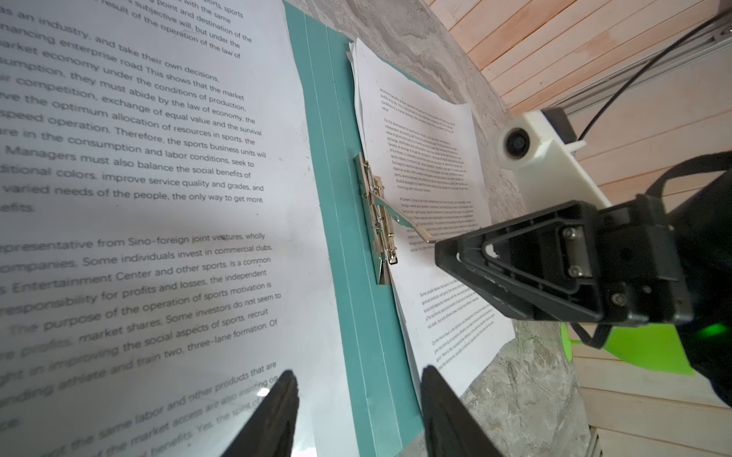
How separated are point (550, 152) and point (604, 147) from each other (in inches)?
25.77

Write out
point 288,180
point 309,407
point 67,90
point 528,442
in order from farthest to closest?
point 528,442, point 288,180, point 309,407, point 67,90

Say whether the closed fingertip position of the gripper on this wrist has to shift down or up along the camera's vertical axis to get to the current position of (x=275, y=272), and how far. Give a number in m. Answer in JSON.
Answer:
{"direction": "up", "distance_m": 0.031}

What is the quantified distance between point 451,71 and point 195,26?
1.219 feet

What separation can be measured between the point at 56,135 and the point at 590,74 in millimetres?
881

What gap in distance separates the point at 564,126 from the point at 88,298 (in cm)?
27.3

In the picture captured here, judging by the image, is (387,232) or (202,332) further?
(387,232)

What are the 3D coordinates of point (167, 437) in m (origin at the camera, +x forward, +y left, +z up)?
(0.101, 0.076, -0.075)

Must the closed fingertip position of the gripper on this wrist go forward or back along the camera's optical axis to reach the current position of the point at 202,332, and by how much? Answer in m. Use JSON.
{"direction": "forward", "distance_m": 0.021}

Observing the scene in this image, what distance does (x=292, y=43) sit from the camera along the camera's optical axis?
0.186 m

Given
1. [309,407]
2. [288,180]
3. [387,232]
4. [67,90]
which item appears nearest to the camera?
[67,90]

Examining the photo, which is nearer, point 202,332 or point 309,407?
point 202,332

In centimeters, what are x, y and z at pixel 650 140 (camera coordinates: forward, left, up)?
(56.5, -64.3, 19.3)

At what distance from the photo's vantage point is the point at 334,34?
22.0cm

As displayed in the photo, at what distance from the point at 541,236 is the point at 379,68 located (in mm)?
205

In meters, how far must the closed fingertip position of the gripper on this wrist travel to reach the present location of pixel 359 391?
0.083

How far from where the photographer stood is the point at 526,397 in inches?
13.70

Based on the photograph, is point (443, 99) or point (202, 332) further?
point (443, 99)

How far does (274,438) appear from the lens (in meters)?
0.069

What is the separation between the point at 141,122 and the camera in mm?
116

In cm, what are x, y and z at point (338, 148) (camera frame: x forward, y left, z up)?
(19.6, 1.6, 6.1)

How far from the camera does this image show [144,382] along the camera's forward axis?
0.327ft

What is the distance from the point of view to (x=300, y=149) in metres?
0.172

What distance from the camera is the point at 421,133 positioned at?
0.290 metres

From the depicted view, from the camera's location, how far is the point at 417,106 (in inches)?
11.52

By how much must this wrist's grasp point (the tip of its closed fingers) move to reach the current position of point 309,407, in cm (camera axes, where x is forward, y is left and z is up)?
(4.6, 2.7, -3.8)

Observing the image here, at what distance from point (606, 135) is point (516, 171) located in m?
0.659
